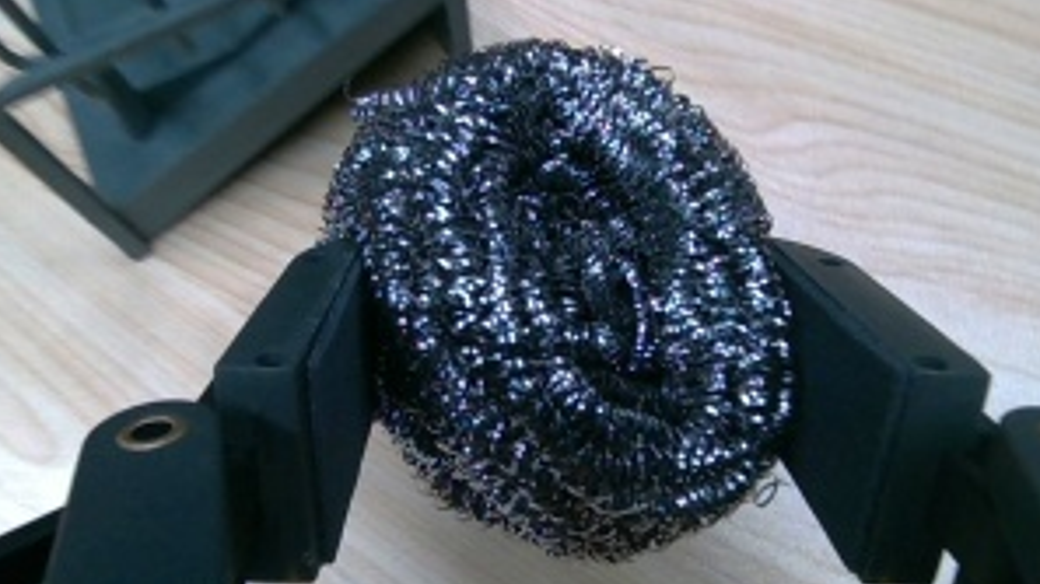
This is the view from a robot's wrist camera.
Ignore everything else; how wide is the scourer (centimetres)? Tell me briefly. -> I'd estimate 4.8 centimetres.
